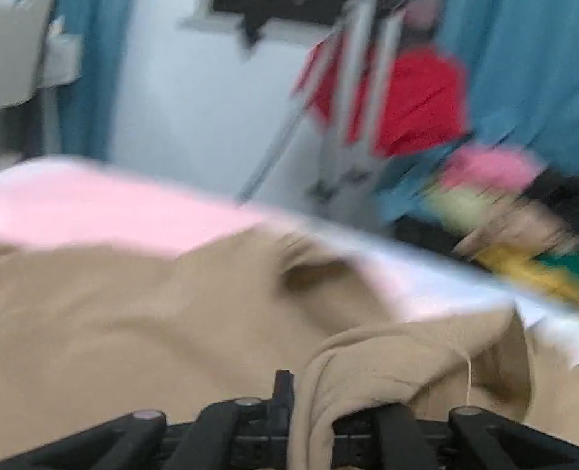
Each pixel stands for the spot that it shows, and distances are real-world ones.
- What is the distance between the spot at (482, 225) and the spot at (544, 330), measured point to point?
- 665 mm
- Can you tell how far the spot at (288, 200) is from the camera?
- 1492 mm
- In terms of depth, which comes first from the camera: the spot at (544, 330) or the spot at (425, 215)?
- the spot at (544, 330)
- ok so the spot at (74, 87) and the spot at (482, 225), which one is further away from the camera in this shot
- the spot at (74, 87)
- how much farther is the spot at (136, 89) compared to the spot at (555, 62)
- 450 mm
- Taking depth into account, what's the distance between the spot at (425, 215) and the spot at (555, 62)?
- 618 mm
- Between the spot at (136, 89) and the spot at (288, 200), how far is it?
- 688 mm
